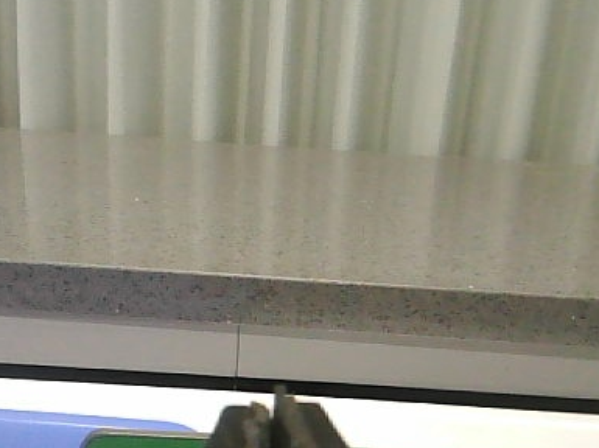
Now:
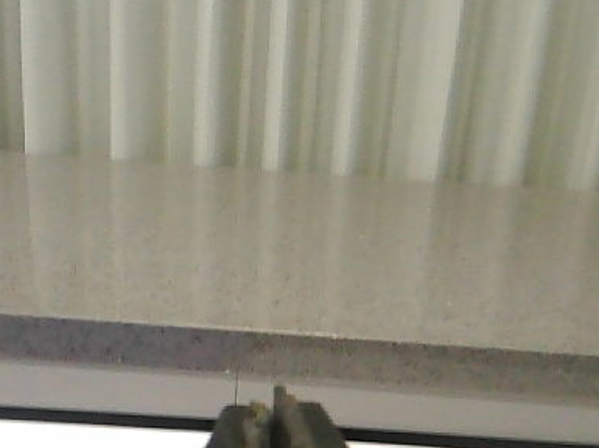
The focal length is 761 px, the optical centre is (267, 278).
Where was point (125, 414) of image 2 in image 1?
[122, 368]
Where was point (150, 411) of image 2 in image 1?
[148, 365]
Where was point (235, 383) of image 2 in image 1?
[237, 335]
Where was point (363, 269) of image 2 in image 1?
[367, 228]
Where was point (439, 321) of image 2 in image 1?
[447, 271]
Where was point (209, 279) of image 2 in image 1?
[209, 234]
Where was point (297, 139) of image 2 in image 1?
[298, 114]
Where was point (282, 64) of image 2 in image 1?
[282, 36]
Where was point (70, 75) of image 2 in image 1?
[66, 49]
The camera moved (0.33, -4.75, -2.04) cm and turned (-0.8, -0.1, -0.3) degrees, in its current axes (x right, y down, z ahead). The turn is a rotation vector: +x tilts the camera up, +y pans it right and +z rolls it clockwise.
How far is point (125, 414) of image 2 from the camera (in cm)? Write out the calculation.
Same point in image 1: (122, 368)
Lens distortion: small
Corrected for the turn = (122, 368) rotated by (0.8, 0.1, 0.3) degrees = (123, 356)
Shift in y = 356 − 414 = -58 px
Pixels from centre = 356 − 278 = 78 px
Depth = (focal length × move down − pixels from centre × move ahead) ÷ shift = (761 × (-4.75) − 78 × (-2.04)) ÷ (-58) = (-3614.75 − (-159.12)) ÷ (-58) = -3455.63 ÷ (-58) = 59.6 cm
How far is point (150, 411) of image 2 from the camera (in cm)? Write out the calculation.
Same point in image 1: (148, 365)
Lens distortion: small
Corrected for the turn = (148, 365) rotated by (0.8, 0.1, 0.3) degrees = (149, 354)
Shift in y = 354 − 411 = -57 px
Pixels from centre = 354 − 278 = 76 px
Depth = (focal length × move down − pixels from centre × move ahead) ÷ shift = (761 × (-4.75) − 76 × (-2.04)) ÷ (-57) = (-3614.75 − (-155.04)) ÷ (-57) = -3459.71 ÷ (-57) = 60.7 cm
